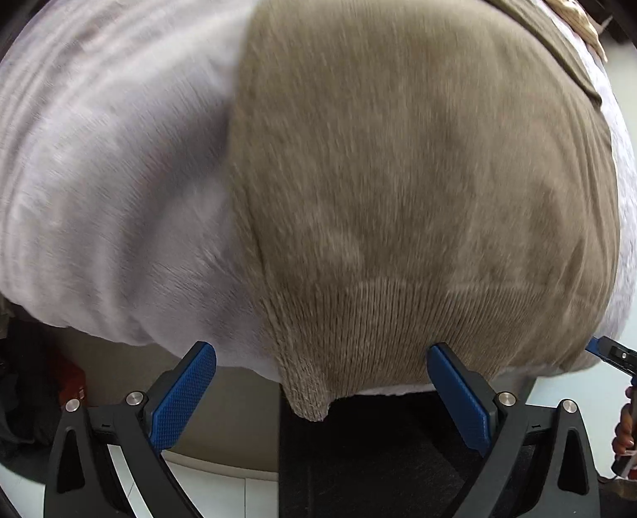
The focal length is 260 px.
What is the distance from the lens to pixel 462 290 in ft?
0.333

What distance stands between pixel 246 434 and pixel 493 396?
32.83 inches

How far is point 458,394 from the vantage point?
77 mm

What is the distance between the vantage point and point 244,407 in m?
0.652

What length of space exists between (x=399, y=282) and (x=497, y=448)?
74mm

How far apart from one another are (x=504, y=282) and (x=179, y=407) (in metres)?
0.151

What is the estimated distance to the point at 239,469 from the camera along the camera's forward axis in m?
0.652

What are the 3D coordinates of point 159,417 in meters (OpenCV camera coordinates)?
(-0.051, 0.050, 0.059)

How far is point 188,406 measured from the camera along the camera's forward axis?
0.081 m

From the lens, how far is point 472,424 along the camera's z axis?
6.3 cm

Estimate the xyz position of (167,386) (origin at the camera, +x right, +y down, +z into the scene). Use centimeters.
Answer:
(-5.6, 4.6, 7.4)

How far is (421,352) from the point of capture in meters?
0.116

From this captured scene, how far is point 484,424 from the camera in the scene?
2.19 inches
